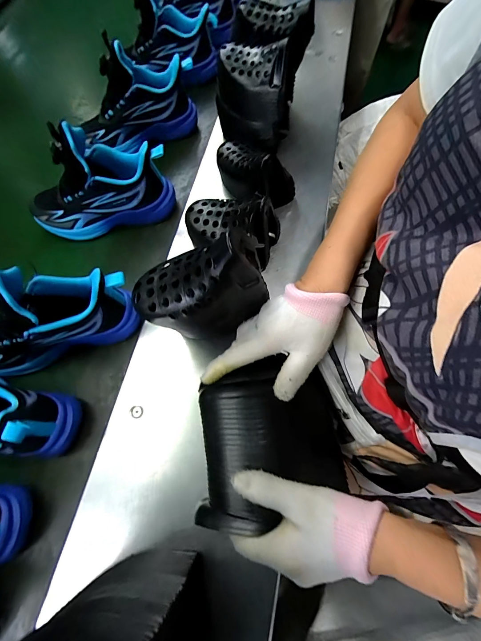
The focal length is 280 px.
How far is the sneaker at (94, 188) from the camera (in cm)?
45.4
